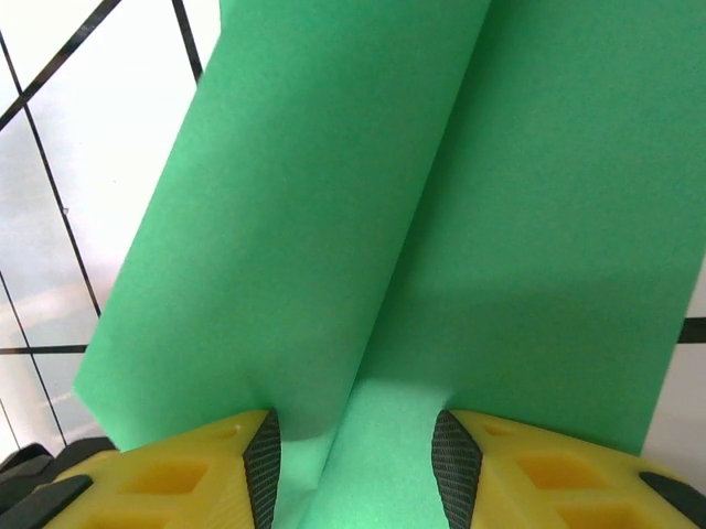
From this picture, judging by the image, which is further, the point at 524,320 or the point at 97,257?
the point at 97,257

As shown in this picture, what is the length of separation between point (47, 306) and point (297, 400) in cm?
17.5

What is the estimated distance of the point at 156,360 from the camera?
0.08m

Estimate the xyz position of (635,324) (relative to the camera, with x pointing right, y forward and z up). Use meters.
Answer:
(0.044, 0.066, -0.009)

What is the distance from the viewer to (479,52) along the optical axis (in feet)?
0.23

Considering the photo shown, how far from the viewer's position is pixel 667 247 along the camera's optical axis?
62 mm

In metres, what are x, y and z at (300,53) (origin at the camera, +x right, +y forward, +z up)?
(-0.009, 0.072, 0.036)

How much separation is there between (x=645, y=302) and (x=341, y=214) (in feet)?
0.16

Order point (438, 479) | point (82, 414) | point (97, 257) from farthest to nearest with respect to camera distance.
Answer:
point (82, 414) > point (97, 257) > point (438, 479)

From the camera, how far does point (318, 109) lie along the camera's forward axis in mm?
71

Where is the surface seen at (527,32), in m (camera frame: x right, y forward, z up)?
(0.027, 0.066, 0.036)

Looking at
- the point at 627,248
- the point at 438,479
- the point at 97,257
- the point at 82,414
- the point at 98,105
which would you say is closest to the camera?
the point at 627,248

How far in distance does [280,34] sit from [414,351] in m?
0.06

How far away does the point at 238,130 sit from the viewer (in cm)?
7.4

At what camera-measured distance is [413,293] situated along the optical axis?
0.09 m

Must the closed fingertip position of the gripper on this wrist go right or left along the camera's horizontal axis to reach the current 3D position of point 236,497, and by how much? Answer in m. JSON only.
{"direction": "left", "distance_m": 0.020}

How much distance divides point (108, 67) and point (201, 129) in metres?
0.08

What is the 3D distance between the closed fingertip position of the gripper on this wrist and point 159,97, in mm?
100

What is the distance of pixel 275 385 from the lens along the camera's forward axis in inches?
3.41

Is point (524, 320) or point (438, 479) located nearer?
point (524, 320)

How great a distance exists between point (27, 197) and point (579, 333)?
21.3 cm

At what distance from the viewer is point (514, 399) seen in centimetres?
7.9

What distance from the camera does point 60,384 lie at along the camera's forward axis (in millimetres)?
223

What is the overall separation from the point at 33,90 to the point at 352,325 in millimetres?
154

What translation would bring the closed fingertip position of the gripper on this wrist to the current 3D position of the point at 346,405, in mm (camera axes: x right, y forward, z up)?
(-3, 7, 3)

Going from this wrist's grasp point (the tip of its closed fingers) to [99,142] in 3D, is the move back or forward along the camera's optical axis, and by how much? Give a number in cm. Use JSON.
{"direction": "forward", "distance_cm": 4.6}
